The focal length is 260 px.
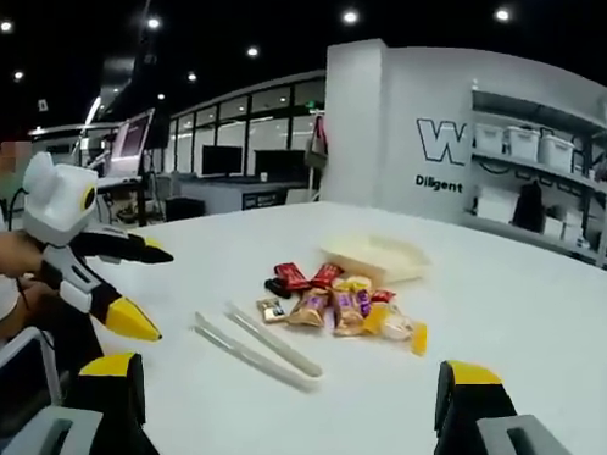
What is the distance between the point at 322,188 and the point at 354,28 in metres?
2.115

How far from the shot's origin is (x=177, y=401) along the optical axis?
5.52 inches

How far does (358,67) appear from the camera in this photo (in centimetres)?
246.3

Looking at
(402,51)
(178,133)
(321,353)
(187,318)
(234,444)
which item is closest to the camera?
(234,444)

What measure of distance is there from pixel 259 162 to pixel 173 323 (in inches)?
150.59

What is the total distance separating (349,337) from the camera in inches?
9.67

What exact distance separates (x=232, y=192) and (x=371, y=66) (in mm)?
2046

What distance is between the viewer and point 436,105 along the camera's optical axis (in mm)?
2286

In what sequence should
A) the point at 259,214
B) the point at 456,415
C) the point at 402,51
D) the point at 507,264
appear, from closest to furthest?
the point at 456,415
the point at 507,264
the point at 259,214
the point at 402,51

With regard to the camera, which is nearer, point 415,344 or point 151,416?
point 151,416

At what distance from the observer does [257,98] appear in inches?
161.91

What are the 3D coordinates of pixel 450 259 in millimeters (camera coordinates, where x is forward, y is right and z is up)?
(529, 344, -68)

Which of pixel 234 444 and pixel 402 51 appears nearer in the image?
pixel 234 444

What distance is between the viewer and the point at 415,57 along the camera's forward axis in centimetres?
228.6

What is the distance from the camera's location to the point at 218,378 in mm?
173

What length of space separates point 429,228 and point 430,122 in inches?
82.49

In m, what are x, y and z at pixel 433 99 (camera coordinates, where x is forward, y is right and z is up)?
(2.291, 1.417, 1.400)

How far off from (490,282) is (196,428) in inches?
20.56

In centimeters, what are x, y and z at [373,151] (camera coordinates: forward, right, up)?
(256.5, 74.0, 79.8)

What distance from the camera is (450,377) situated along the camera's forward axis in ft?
0.259

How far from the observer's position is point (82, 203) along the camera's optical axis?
0.168 m

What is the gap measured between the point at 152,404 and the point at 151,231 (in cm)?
53.9

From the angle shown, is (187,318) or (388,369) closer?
(388,369)
